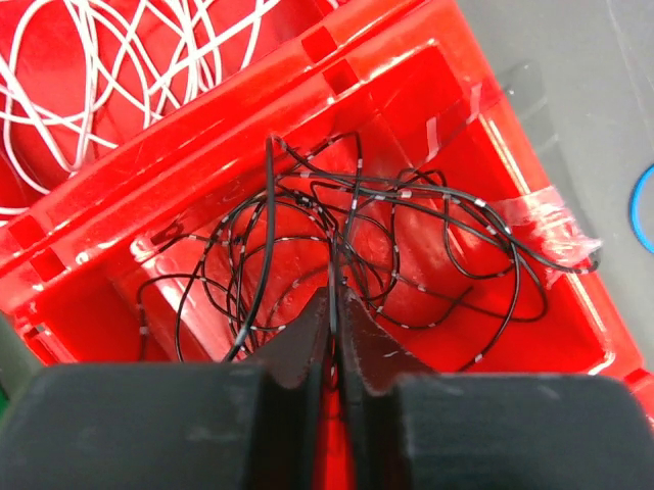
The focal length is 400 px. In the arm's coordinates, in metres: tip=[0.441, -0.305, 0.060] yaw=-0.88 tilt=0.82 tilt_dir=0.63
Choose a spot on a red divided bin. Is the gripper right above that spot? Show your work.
Red divided bin: pixel (395, 71)
Going straight down, the gripper lands at: (331, 283)
Error right in the image ≈ 0.015 m
Error up in the image ≈ 0.068 m
Image right, in the arm's axes = (cos(yaw), sin(yaw)) = (cos(-0.88), sin(-0.88)) = (0.637, -0.771)
Image up, in the arm's axes = (-sin(yaw), cos(yaw)) = (0.771, 0.637)
Move = error right · image right + error up · image up = 0.015 · (0.637, -0.771) + 0.068 · (0.771, 0.637) = (0.062, 0.032) m
Target = tip + move = (0.441, -0.305) + (0.062, 0.032) = (0.503, -0.273) m
Distance to move = √(0.062² + 0.032²) = 0.070 m
Lined up (within 0.02 m)? 0.070 ≥ 0.02, so no
